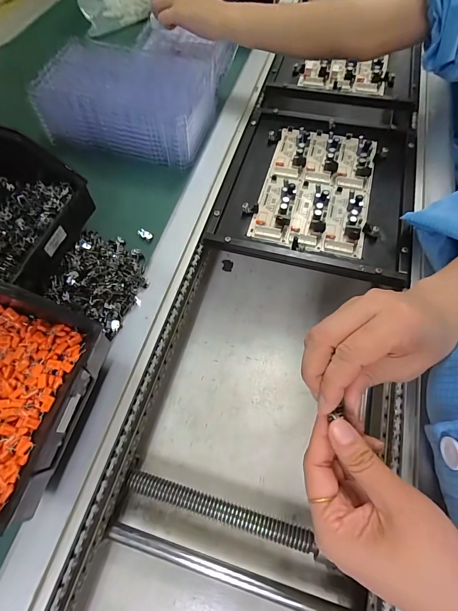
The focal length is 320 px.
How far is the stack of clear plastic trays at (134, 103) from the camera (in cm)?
45.2
